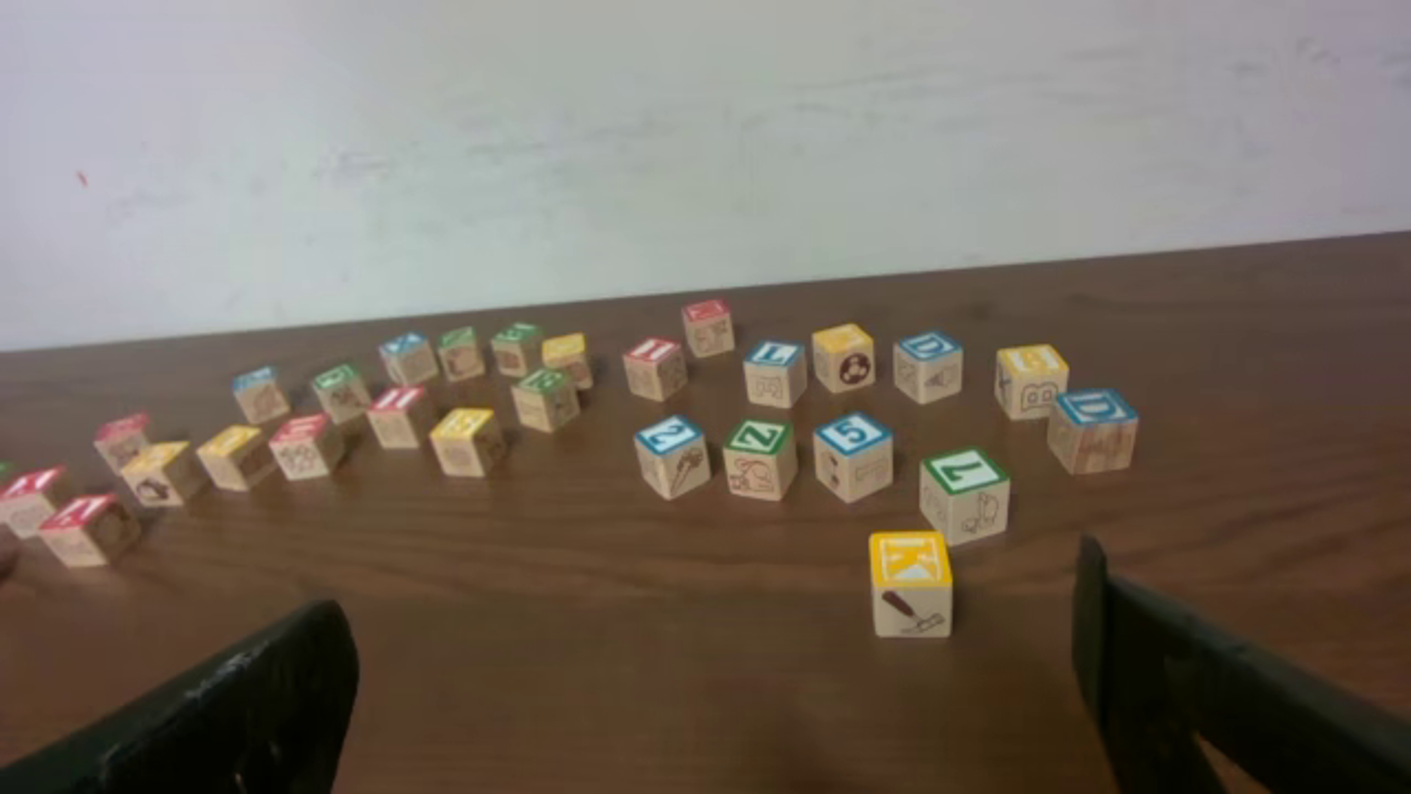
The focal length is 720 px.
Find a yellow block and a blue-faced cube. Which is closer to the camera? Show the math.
Yellow block: at (909, 559), depth ≈ 29.0 cm
Blue-faced cube: at (1094, 417), depth ≈ 34.8 cm
Comparison: 29.0 < 34.8
Closer: yellow block
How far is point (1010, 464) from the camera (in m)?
0.38
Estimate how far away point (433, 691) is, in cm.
30.6
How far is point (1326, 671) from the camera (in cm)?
25.4
